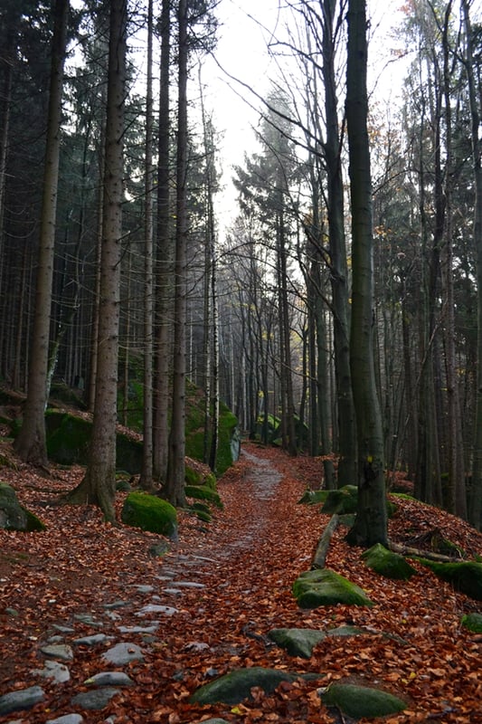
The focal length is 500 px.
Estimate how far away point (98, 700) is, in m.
3.324
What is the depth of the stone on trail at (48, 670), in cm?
367.4
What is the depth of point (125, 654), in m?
4.035
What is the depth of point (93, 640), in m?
4.277
